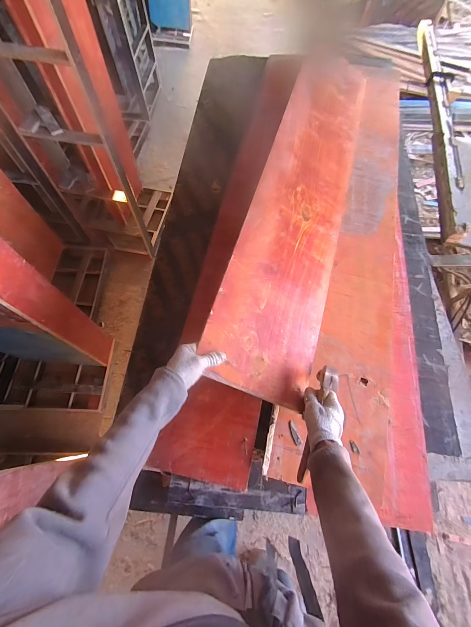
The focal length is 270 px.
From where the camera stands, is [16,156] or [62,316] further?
[16,156]

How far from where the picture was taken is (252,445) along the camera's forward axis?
0.653 meters

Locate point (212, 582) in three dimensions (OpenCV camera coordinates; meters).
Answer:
(-0.037, 0.430, 0.428)

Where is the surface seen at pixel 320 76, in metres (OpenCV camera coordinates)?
(0.327, -0.916, 1.036)

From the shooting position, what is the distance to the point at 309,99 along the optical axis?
972mm

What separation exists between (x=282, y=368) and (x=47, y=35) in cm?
143.7

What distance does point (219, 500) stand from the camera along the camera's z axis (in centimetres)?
81.1

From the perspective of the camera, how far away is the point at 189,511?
0.834 meters

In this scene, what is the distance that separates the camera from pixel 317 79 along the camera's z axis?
102.4cm

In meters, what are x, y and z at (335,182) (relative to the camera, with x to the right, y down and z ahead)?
(0.342, -0.449, 0.919)

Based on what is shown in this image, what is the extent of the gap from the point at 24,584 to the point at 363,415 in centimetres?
69.2

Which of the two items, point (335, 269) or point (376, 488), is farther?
point (335, 269)

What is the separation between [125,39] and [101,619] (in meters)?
3.000

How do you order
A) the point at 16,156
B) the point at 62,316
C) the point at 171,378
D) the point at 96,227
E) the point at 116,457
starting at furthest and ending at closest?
the point at 96,227, the point at 16,156, the point at 62,316, the point at 171,378, the point at 116,457

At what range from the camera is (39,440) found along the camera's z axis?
1412 millimetres

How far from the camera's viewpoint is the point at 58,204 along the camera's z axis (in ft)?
5.359

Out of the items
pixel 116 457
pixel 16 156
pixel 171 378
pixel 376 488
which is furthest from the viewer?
pixel 16 156

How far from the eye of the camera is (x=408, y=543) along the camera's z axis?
127.7cm

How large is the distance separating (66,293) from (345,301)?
1.639 metres

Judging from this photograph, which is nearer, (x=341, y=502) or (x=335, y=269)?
(x=341, y=502)

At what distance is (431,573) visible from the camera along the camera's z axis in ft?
4.018

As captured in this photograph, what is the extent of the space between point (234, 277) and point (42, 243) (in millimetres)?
1512

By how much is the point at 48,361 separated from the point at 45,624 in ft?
5.341
